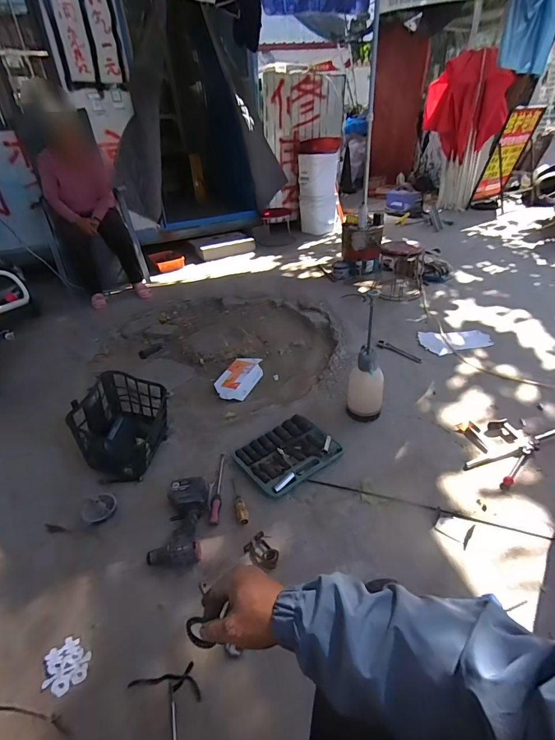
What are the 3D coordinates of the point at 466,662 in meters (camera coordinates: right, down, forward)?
(0.145, 0.225, 0.293)

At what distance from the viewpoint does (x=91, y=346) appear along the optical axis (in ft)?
6.85

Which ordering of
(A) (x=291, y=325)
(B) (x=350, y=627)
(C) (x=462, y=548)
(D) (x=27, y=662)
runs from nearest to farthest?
(B) (x=350, y=627), (D) (x=27, y=662), (C) (x=462, y=548), (A) (x=291, y=325)

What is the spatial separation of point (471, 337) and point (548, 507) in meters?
0.98

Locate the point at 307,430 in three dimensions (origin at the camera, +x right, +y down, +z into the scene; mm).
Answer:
(108, 217, 1359)

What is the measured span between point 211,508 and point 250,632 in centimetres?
75.5

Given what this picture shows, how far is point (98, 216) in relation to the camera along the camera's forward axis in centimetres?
251.5

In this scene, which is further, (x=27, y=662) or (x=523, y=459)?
(x=523, y=459)

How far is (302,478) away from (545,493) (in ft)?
2.33

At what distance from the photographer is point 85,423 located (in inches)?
48.15

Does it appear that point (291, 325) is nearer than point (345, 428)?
No

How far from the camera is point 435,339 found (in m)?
1.85

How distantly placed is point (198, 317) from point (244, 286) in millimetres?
404

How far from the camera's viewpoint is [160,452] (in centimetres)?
134.9

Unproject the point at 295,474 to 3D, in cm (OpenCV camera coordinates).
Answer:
(5.7, 32.9, 120.1)

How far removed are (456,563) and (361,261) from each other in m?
2.04

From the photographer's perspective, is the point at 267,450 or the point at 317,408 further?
the point at 317,408

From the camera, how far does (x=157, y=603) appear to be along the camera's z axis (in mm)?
935

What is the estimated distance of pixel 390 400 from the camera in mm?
1501

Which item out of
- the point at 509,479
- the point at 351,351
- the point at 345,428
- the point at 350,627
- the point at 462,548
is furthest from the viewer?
the point at 351,351

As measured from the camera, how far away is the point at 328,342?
188.4 cm

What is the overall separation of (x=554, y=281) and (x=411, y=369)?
1435 mm

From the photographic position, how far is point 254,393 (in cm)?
162.6
